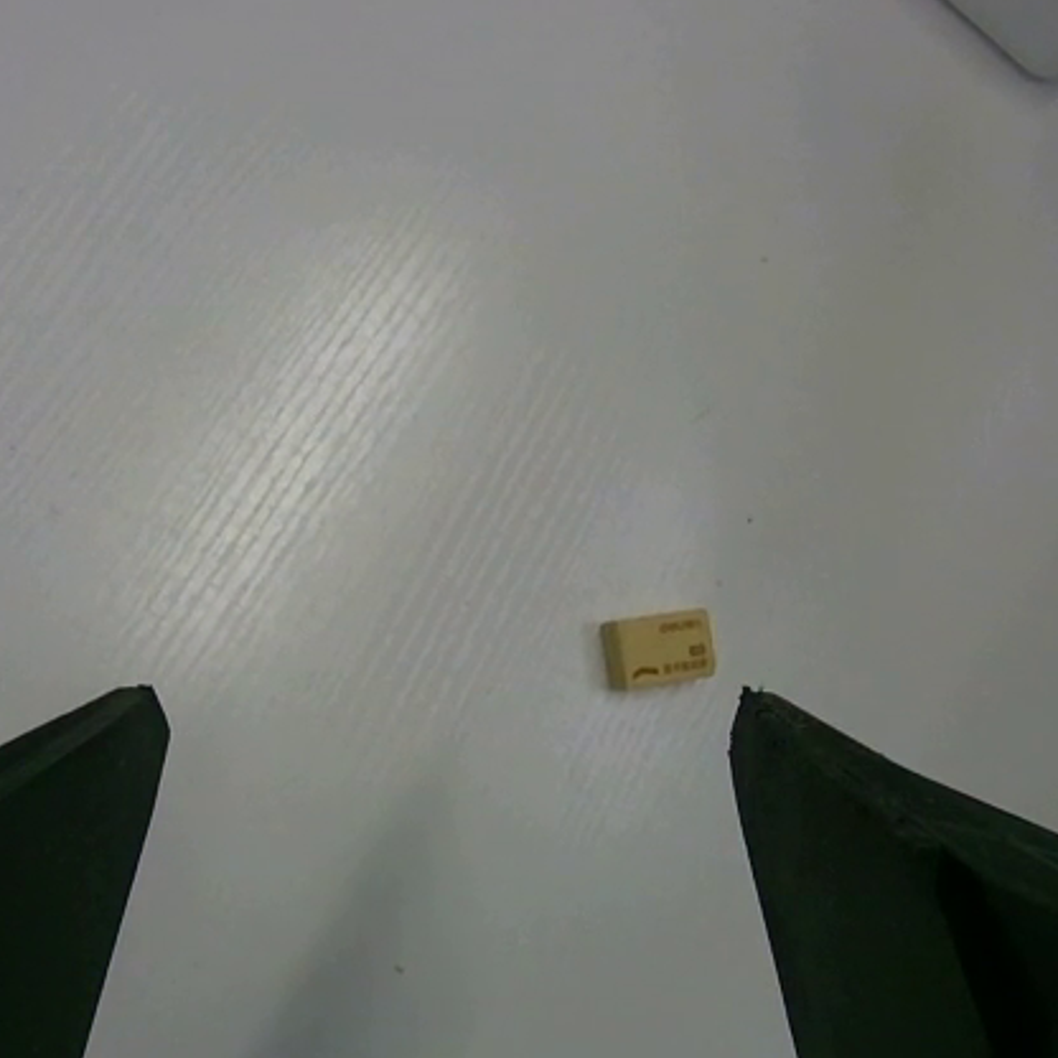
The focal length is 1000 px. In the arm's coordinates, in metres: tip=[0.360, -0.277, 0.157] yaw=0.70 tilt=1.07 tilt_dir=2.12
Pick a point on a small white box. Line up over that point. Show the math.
Small white box: at (1051, 24)
Where the gripper would land: (320, 740)
Offset right in the image: about 0.270 m
Offset up in the image: about 0.273 m
Image right, in the arm's axes = (cos(yaw), sin(yaw)) = (cos(0.70), sin(0.70)) = (0.765, 0.644)
Image up, in the arm's axes = (-sin(yaw), cos(yaw)) = (-0.644, 0.765)
Move = offset right * image right + offset up * image up = 0.270 * (0.765, 0.644) + 0.273 * (-0.644, 0.765) = (0.031, 0.383) m
New position = tip + move = (0.360, -0.277) + (0.031, 0.383) = (0.391, 0.106) m
Distance to move = sqrt(0.031^2 + 0.383^2) = 0.384 m
Already lined up (within 0.02 m)? 0.384 >= 0.02, so no
